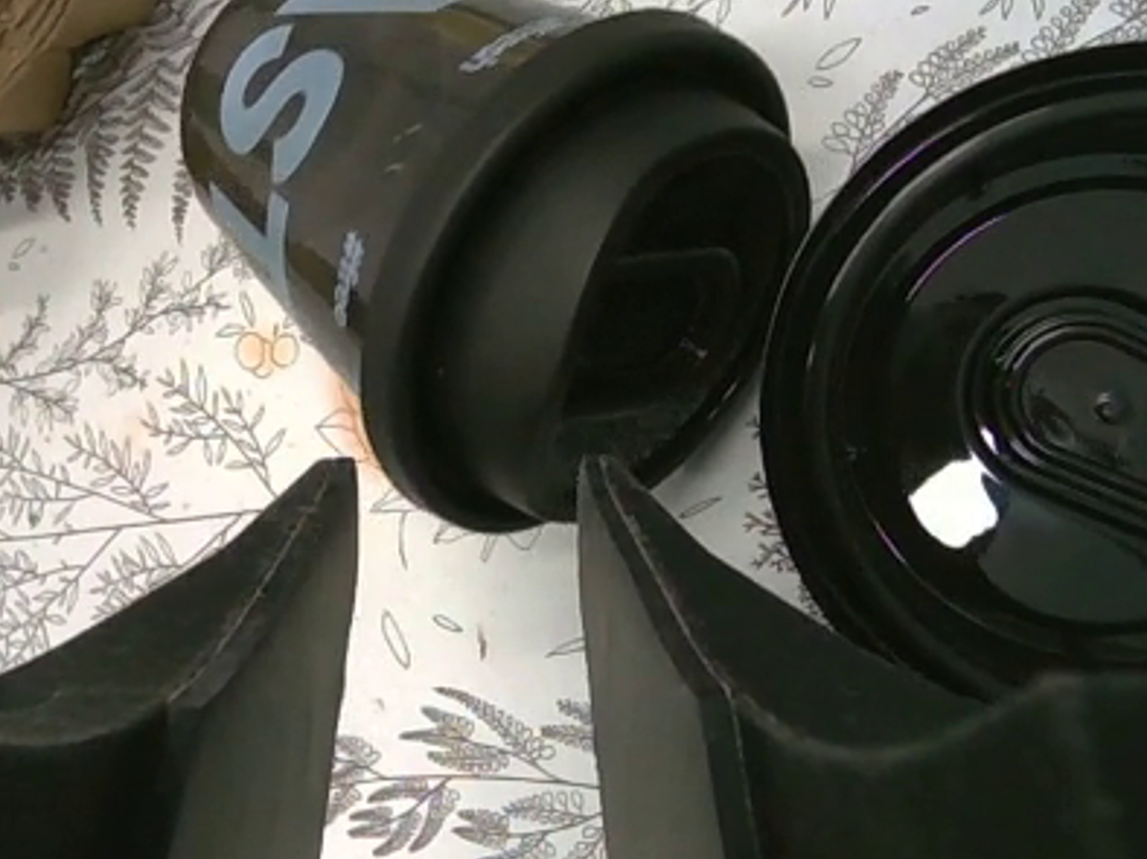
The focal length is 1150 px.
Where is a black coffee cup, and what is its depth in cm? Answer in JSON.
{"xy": [522, 211], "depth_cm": 15.2}
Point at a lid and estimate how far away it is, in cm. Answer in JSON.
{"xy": [1087, 420], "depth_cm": 15.2}
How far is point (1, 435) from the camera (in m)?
0.321
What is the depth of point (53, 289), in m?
0.318
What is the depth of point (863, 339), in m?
0.156
